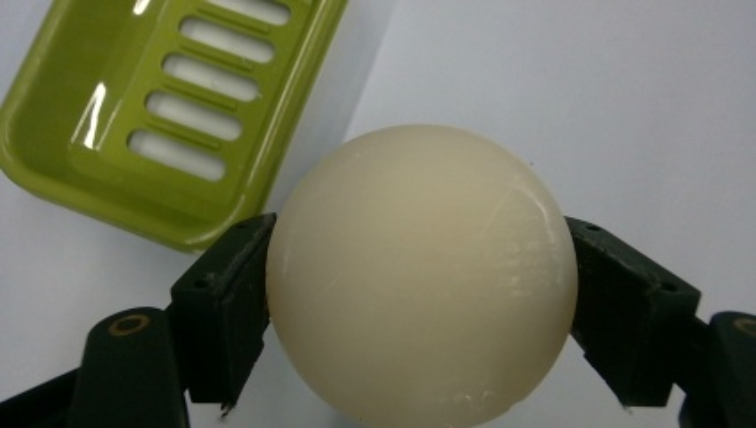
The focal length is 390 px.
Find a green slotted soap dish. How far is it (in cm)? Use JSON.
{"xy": [168, 116], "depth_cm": 15.7}
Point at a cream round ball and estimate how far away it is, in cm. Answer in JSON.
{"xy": [419, 277], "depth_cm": 7.5}
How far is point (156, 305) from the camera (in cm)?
15.5
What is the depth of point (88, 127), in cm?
14.9
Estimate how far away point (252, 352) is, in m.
0.08
